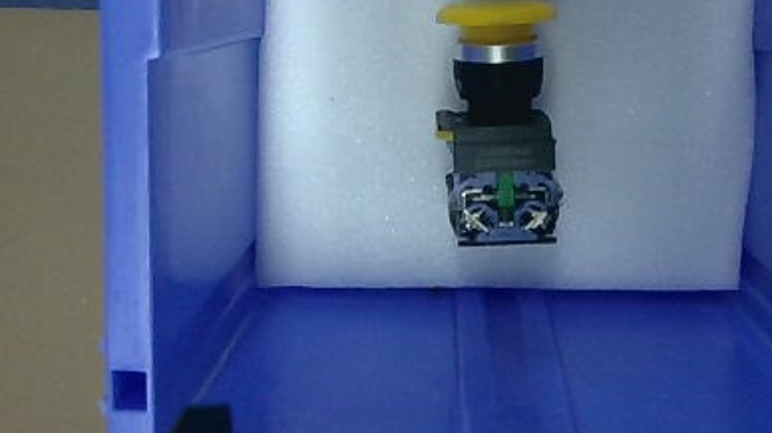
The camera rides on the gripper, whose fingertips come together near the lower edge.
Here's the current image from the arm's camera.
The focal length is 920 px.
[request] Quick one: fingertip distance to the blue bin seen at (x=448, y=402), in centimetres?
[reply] About 10.4 centimeters.
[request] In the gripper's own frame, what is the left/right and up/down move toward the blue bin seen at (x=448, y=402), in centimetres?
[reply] 1.4 centimeters left and 4.0 centimeters down.
